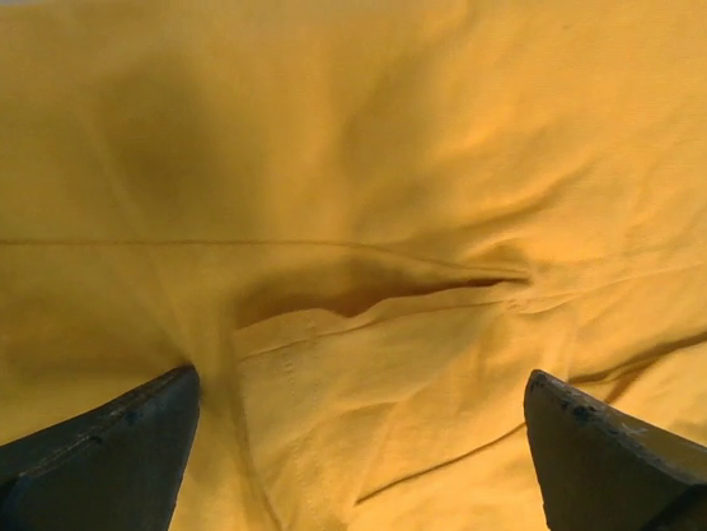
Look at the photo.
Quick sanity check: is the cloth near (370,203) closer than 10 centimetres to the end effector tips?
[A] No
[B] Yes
[B]

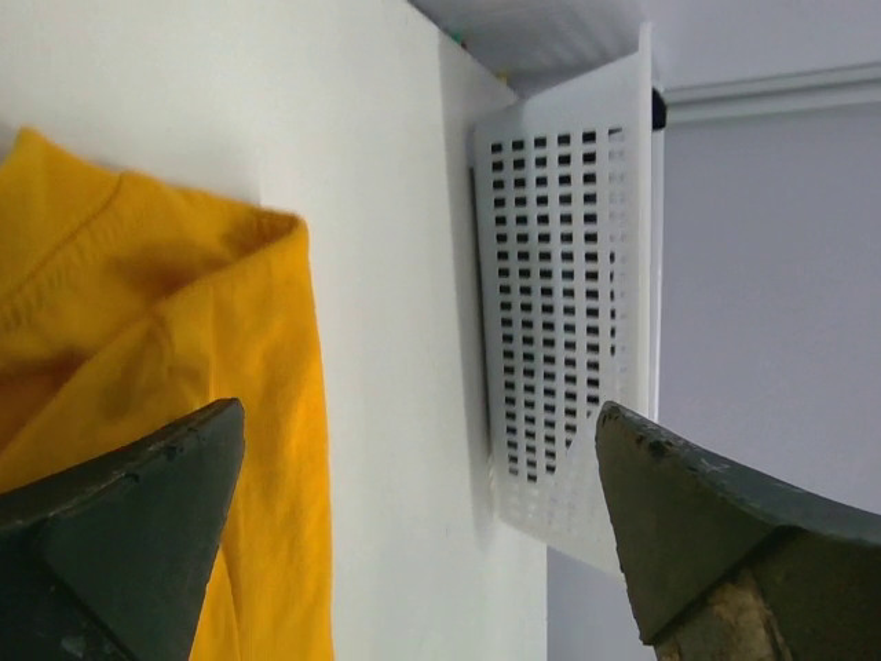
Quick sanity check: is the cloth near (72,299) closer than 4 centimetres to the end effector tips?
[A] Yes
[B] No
[B]

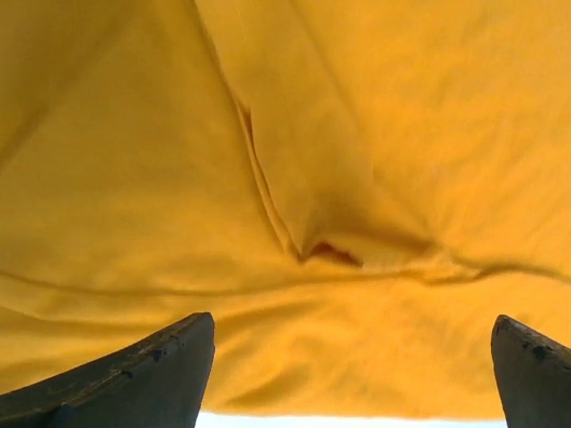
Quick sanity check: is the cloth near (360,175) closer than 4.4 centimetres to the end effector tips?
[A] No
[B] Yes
[A]

